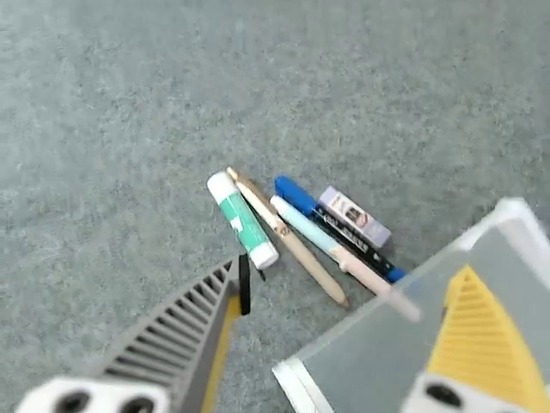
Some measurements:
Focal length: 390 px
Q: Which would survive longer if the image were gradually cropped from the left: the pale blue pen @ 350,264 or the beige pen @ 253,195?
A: the pale blue pen
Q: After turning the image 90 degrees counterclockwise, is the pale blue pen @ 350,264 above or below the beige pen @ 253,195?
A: above
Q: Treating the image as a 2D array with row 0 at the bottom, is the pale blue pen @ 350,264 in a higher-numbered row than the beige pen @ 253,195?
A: no
